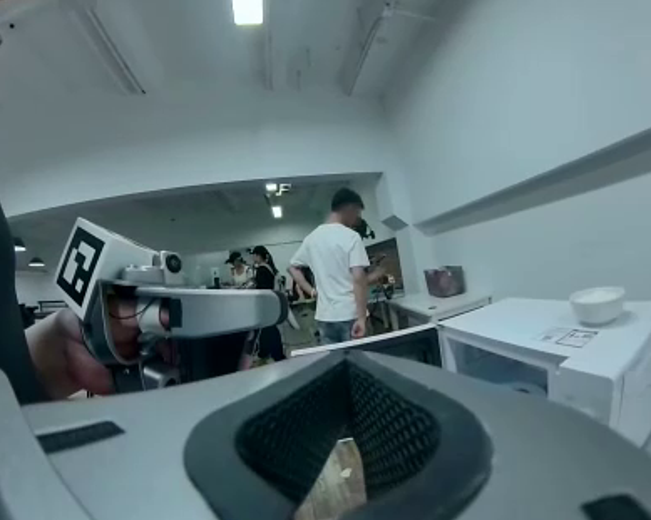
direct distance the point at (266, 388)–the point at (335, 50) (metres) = 3.00
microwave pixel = (558, 348)
